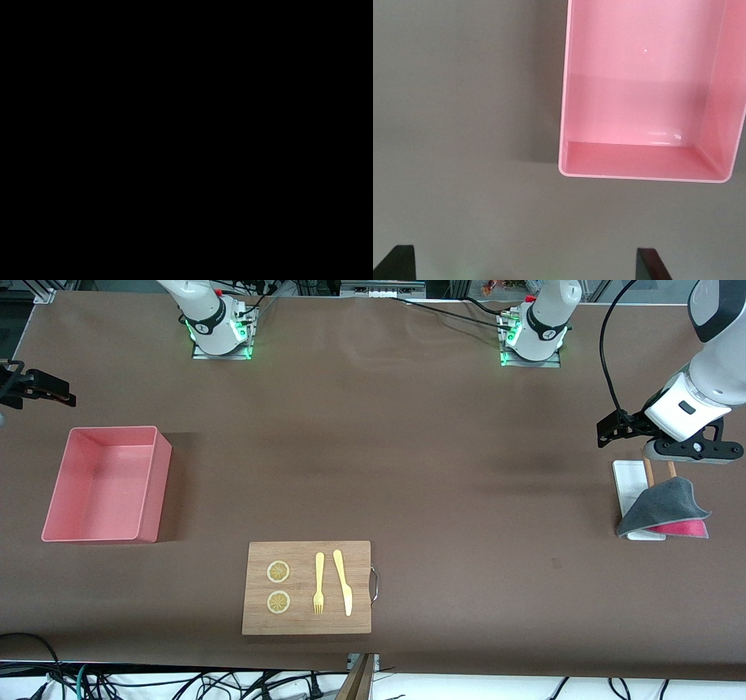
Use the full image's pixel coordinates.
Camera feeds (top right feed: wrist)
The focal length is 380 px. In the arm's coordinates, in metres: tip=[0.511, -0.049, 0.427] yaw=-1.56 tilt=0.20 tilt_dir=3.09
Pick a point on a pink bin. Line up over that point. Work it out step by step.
Pink bin: pixel (743, 58)
Where the gripper would land: (547, 71)
Offset right in the image: about 0.256 m
Offset up in the image: about 0.029 m
Image right, in the arm's axes = (cos(yaw), sin(yaw)) = (cos(-1.56), sin(-1.56)) = (0.011, -1.000)
Image up, in the arm's axes = (-sin(yaw), cos(yaw)) = (1.000, 0.011)
Move = offset right * image right + offset up * image up = 0.256 * (0.011, -1.000) + 0.029 * (1.000, 0.011) = (0.032, -0.256) m
Goal = tip + move = (0.511, -0.049) + (0.032, -0.256) = (0.543, -0.305) m
Distance to move = sqrt(0.032^2 + (-0.256)^2) = 0.258 m
Lined up already (within 0.02 m)? 0.258 >= 0.02, so no
